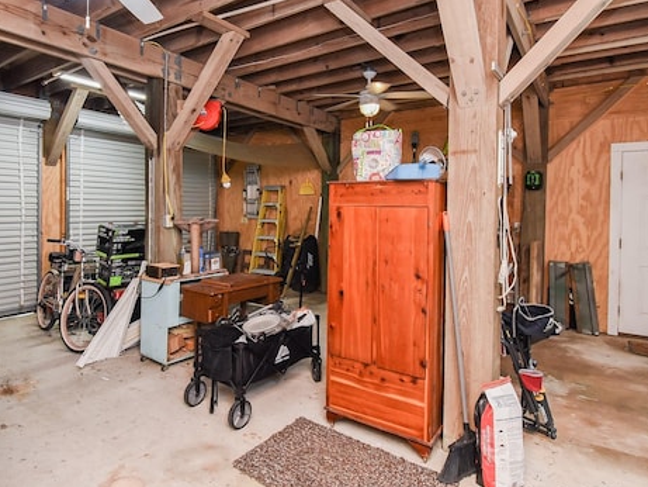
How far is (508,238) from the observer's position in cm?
250

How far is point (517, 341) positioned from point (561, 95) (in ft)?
12.0

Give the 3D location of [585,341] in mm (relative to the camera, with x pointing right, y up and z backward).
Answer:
(2697, -1006, -4733)

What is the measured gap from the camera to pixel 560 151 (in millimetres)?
5131

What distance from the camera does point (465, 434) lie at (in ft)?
7.73

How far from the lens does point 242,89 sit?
449 cm

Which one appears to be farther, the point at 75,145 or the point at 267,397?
the point at 75,145

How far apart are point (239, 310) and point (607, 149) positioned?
4.34 m

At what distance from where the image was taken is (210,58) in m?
3.46

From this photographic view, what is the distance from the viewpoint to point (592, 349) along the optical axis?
4.45 metres

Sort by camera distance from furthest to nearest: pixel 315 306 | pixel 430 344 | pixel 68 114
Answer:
pixel 315 306
pixel 68 114
pixel 430 344

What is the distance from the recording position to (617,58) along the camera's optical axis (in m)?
4.24

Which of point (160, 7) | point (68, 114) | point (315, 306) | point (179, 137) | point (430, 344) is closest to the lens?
point (430, 344)

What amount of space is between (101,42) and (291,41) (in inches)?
58.8

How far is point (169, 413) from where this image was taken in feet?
8.96

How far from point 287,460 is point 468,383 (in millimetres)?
1066

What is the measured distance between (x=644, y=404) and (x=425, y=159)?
239 centimetres

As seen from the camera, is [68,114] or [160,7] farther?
[68,114]

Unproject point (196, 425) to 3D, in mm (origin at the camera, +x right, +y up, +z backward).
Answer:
(-797, -1120, -2604)

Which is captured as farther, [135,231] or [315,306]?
[315,306]

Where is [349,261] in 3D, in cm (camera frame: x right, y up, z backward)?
(14, -10, -260)

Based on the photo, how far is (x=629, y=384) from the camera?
3584mm

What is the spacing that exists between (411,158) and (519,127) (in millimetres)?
1328
